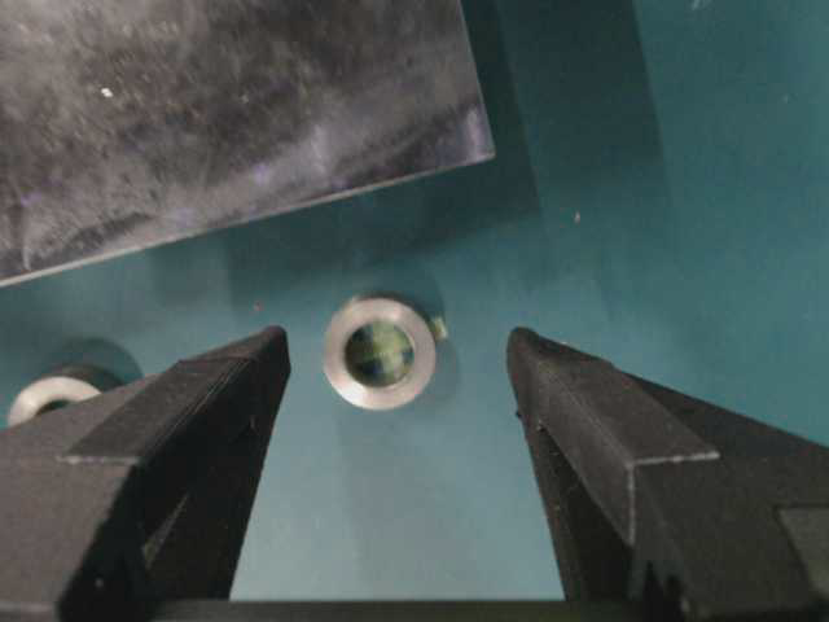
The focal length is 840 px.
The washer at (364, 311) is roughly 25 millimeters across.
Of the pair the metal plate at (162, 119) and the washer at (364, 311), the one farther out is the washer.
